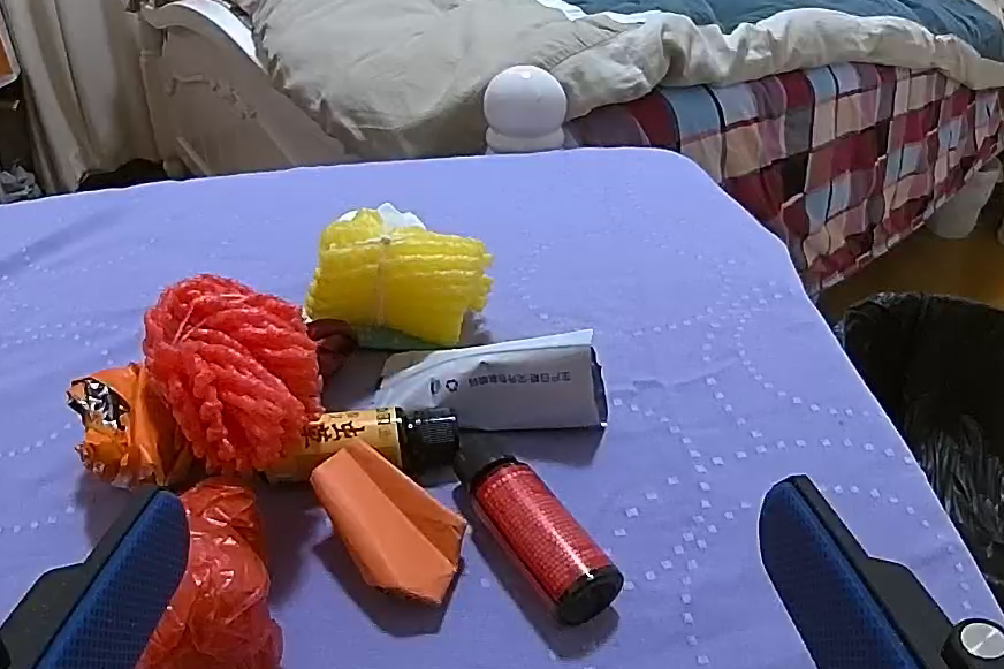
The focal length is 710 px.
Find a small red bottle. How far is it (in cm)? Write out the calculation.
Position in the image: (541, 534)
Edges: (502, 551), (562, 503)
Size in the image = sqrt((562 - 502)^2 + (551 - 503)^2) = 77 px
True size ≈ 2.3 cm
Distance from the camera = focal length * true size / size in the image = 710 * 2.3 / 77 = 21.2 cm
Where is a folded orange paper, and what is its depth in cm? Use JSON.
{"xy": [386, 531], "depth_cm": 20.5}
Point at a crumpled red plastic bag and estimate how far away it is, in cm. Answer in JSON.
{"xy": [214, 605], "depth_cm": 15.9}
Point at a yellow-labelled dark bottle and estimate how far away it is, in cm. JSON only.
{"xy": [379, 439], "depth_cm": 23.2}
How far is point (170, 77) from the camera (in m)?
1.49
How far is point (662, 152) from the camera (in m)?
0.46
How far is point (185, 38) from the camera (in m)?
1.25
